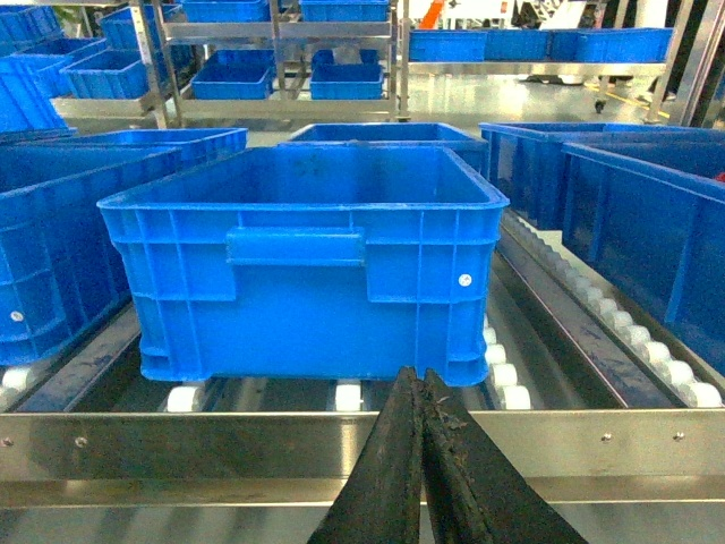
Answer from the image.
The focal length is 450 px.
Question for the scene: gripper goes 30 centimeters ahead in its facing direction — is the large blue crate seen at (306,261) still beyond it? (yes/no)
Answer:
No
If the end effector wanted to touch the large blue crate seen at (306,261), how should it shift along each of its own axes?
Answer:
6.0 centimeters to the left; 8.3 centimeters down; 22.0 centimeters forward
